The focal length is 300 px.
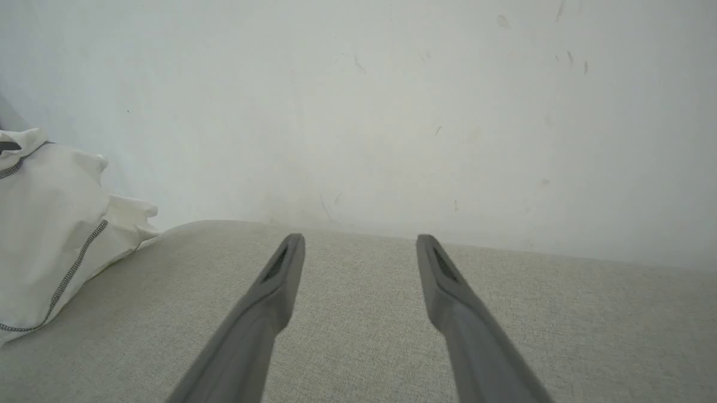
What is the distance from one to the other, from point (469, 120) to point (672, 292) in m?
0.30

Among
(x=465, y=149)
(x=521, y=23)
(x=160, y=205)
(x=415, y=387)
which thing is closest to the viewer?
(x=415, y=387)

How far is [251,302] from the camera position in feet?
0.25

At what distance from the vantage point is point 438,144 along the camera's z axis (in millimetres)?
463

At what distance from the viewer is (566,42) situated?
0.35m

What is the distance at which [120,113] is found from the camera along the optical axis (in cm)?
79.4

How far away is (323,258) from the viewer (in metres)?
0.36

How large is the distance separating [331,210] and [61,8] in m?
0.84

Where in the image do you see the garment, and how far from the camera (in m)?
(35,229), 0.309 m

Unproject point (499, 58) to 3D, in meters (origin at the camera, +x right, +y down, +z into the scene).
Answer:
(0.181, -0.183, 0.386)

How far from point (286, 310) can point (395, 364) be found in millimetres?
151

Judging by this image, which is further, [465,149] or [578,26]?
[465,149]

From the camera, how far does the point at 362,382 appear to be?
190 mm

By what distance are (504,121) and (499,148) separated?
37 millimetres

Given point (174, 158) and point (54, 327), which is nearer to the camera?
point (54, 327)

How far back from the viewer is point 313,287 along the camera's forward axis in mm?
298

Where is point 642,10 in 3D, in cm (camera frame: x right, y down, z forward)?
(30.5, -20.6, 30.9)

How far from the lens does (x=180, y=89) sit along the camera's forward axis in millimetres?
658
